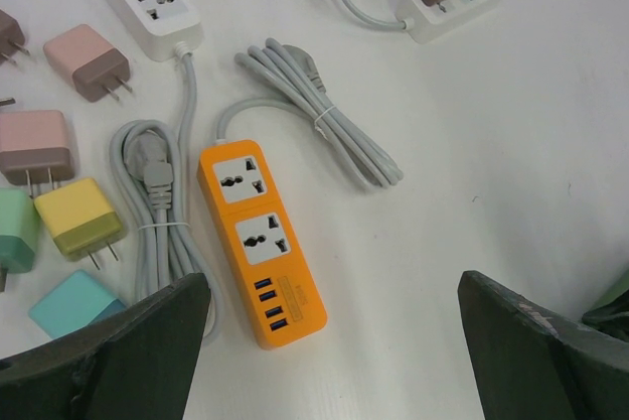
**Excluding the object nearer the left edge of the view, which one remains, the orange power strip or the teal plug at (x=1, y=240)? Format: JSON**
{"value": "the orange power strip"}

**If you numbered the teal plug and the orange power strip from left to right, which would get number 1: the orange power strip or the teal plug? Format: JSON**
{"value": "the teal plug"}

